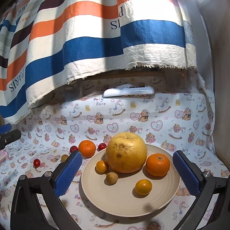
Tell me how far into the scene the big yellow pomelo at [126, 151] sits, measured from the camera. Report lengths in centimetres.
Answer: Approximately 18.5 centimetres
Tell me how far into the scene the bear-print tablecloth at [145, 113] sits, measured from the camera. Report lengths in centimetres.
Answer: Approximately 30.2 centimetres
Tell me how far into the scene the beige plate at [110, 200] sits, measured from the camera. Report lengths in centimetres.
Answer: Approximately 14.8 centimetres
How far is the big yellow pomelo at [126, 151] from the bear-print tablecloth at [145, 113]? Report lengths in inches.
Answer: Approximately 5.8 inches
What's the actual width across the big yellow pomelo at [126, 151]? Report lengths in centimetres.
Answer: Approximately 8.1 centimetres
